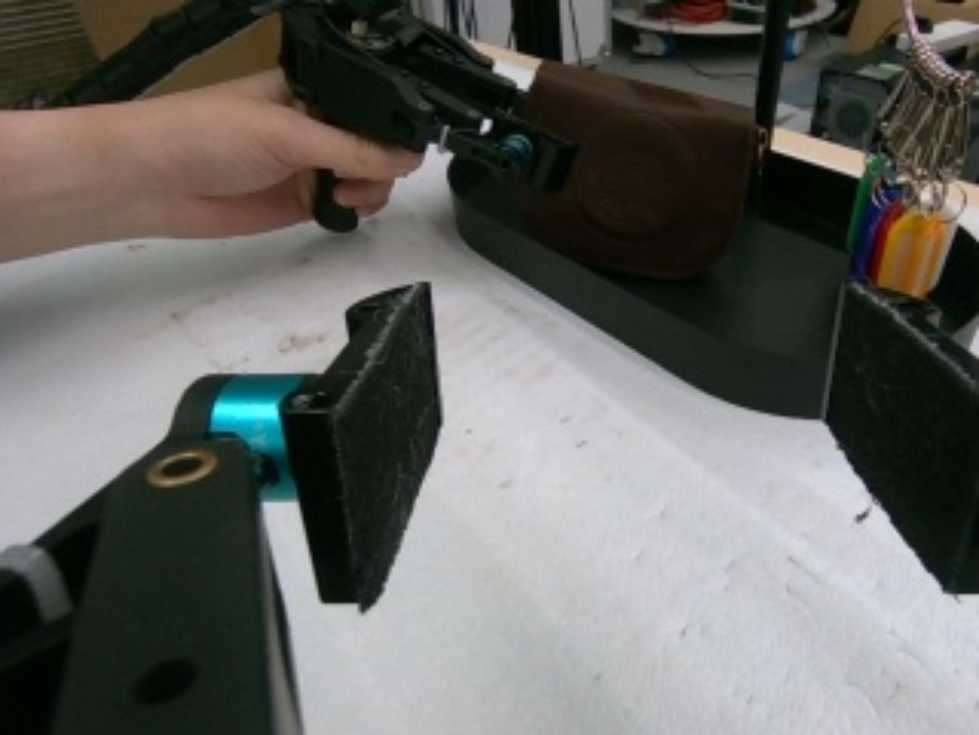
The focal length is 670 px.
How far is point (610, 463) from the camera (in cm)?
24.2
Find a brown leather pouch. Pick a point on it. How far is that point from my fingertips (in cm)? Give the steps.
Where the fingertips would meet: pixel (633, 405), depth ≈ 11.2 cm
Brown leather pouch: pixel (640, 218), depth ≈ 30.3 cm
Forward = object depth - fingertip depth = 30.3 - 11.2 = 19.1 cm
Right of the fingertips ≈ 1.9 cm
Down from the fingertips ≈ -7.4 cm
Total distance = √(forward² + right² + down²) = √(19.1² + 1.9² + (-7.4)²) = 20.6 cm
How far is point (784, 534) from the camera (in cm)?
21.5
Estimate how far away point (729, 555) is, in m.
0.210
